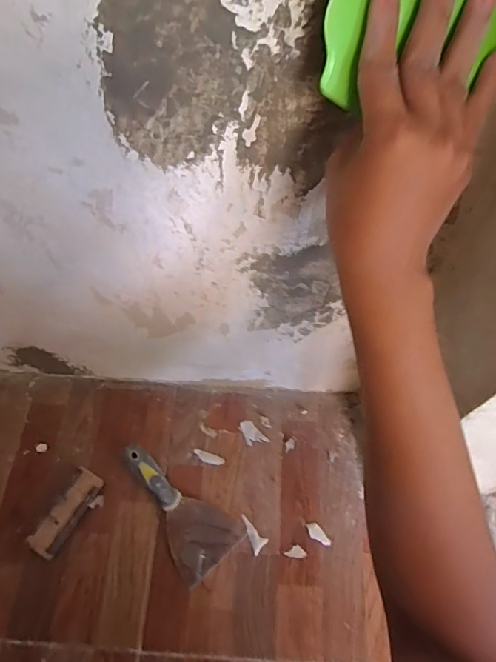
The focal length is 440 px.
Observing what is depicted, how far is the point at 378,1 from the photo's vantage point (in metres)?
0.217

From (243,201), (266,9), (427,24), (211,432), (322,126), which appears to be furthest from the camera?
(211,432)

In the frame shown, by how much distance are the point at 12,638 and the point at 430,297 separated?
64.3 centimetres

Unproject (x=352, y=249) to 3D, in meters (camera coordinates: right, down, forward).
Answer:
(0.063, -0.050, 0.266)

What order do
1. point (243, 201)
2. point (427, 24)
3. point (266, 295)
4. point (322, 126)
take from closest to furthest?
point (427, 24) < point (322, 126) < point (243, 201) < point (266, 295)

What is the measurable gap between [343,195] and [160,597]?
0.565 metres

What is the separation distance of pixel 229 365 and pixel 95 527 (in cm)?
29.6

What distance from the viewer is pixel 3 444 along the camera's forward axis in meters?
0.675

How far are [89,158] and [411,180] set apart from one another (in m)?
0.247

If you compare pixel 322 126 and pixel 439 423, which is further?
pixel 322 126

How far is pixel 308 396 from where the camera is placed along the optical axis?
0.731 metres

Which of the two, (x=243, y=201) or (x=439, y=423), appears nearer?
(x=439, y=423)

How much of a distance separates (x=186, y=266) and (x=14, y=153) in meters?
0.176

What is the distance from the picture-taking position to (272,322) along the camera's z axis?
53.6cm

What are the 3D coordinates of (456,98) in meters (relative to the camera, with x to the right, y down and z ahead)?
(0.113, -0.126, 0.239)

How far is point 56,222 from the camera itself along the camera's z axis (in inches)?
16.19

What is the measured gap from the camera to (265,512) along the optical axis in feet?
2.070

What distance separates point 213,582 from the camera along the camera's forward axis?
0.584m

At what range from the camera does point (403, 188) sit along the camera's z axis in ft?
0.769

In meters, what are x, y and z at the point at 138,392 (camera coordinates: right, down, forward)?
(-0.178, 0.099, 0.714)

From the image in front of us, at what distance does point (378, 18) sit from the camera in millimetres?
219

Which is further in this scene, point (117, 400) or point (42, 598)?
point (117, 400)

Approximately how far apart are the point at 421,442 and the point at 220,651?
46.2 cm
